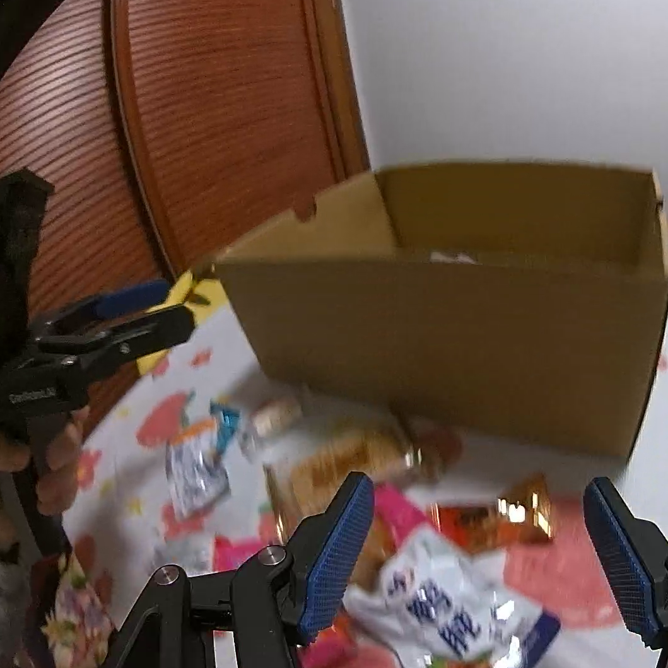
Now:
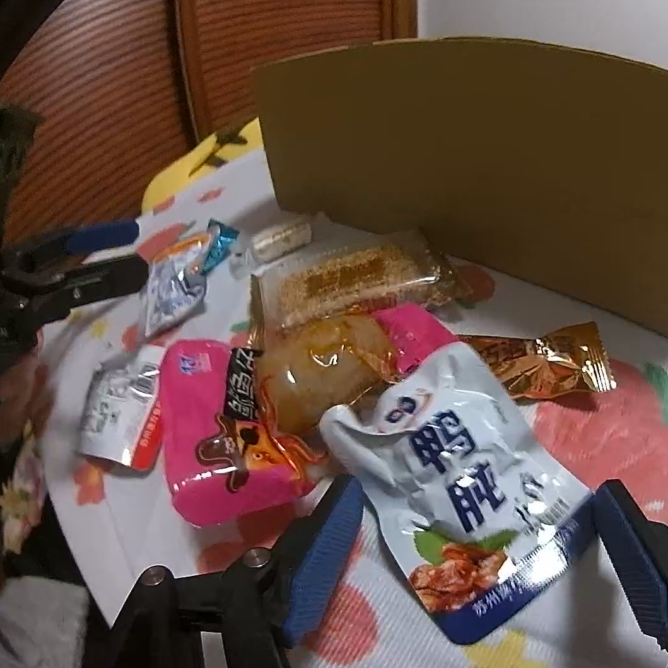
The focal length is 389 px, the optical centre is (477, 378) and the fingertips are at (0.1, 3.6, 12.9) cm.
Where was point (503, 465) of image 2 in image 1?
[475, 607]
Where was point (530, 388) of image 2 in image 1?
[497, 539]
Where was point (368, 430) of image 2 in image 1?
[377, 602]
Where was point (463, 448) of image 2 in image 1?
[443, 605]
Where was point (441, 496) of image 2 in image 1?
[436, 638]
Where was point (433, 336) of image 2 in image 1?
[413, 521]
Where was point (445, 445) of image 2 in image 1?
[431, 604]
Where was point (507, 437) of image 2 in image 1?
[477, 591]
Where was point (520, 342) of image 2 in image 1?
[483, 508]
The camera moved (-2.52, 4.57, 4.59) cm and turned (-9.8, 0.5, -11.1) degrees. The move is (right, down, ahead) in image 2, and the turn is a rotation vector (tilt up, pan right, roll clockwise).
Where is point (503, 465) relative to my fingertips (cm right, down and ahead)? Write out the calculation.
Match in image 1: (475, 607)
Lens distortion: too large to triangulate
Depth ≈ 11.5 cm
Right of the camera = (x - centre x) × depth / focal length = (503 - 477) × 11.5 / 389 = 0.8 cm
Down from the camera = (y - centre y) × depth / focal length = (465 - 378) × 11.5 / 389 = 2.6 cm
From the fingertips = (right, down, depth) - fingertips = (0.8, 2.6, 11.5) - (0.1, 3.6, 12.9) = (0.7, -1.0, -1.4) cm
Between the fingers? maybe
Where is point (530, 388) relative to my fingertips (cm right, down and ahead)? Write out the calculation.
Match in image 1: (497, 539)
Lens distortion: too large to triangulate
Depth ≈ 14.9 cm
Right of the camera = (x - centre x) × depth / focal length = (530 - 477) × 14.9 / 389 = 2.0 cm
Down from the camera = (y - centre y) × depth / focal length = (388 - 378) × 14.9 / 389 = 0.4 cm
From the fingertips = (right, down, depth) - fingertips = (2.0, 0.4, 14.9) - (0.1, 3.6, 12.9) = (1.9, -3.2, 2.0) cm
Between the fingers? no
